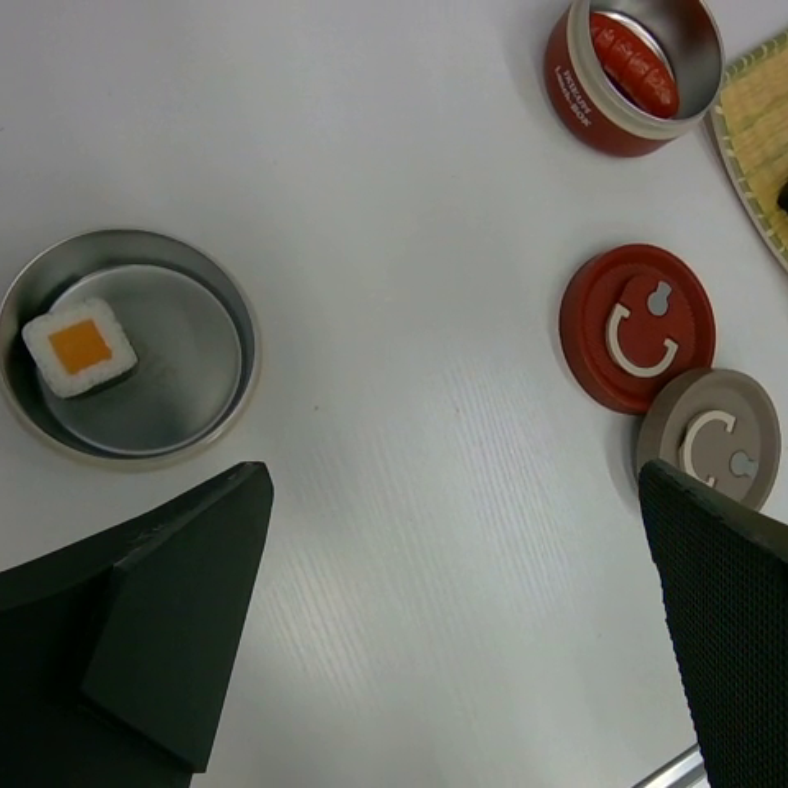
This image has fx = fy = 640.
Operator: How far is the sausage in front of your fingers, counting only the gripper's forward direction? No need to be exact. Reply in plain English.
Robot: That'd be 37 cm.
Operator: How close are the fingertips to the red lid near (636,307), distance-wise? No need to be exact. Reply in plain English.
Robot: It measures 32 cm.
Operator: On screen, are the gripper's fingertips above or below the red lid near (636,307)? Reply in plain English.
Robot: The gripper's fingertips appear below the red lid near (636,307) in the photo.
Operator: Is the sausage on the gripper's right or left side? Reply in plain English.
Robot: It's right for the sausage.
